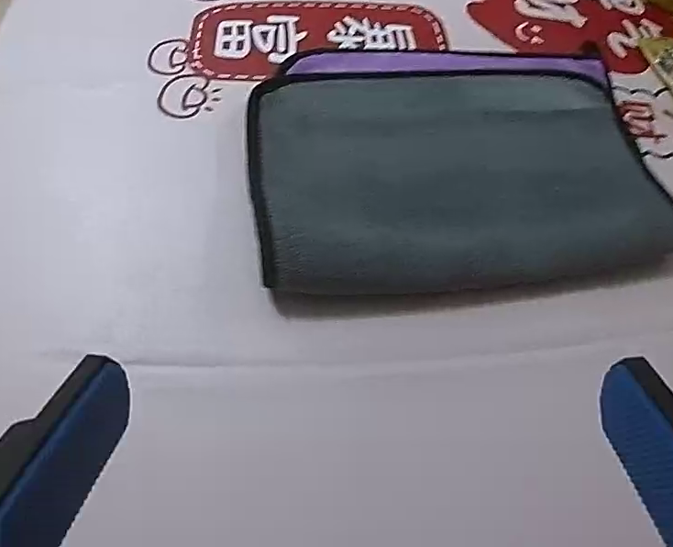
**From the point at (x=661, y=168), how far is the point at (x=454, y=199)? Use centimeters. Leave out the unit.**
20.1

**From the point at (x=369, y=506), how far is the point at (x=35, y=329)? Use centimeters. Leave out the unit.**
22.3

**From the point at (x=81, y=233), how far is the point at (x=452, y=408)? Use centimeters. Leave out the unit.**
25.7

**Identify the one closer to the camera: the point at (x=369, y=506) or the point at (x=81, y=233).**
point at (x=369, y=506)

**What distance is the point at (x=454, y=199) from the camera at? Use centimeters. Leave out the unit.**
36.3

